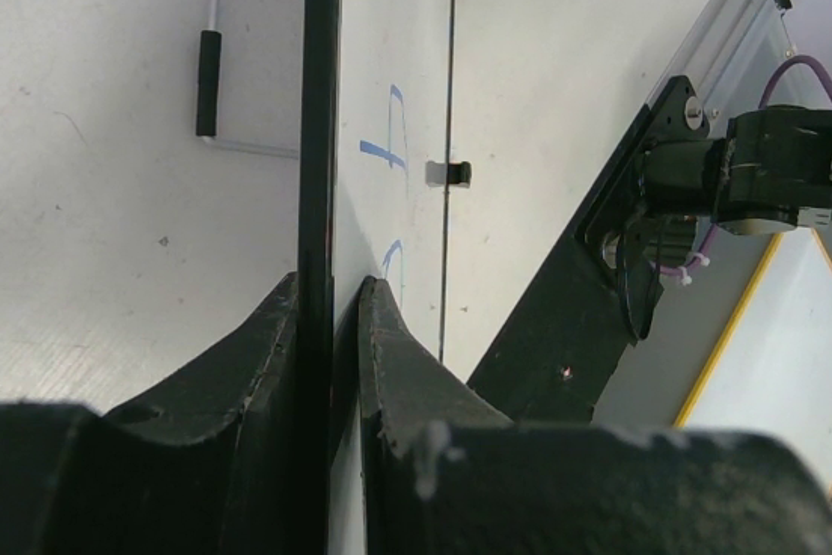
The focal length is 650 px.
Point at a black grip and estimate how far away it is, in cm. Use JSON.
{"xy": [210, 36], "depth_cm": 33.1}
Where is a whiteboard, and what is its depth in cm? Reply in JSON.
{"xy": [787, 379], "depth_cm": 68.8}
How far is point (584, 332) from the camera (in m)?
0.51
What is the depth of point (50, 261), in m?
0.29
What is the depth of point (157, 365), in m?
0.32
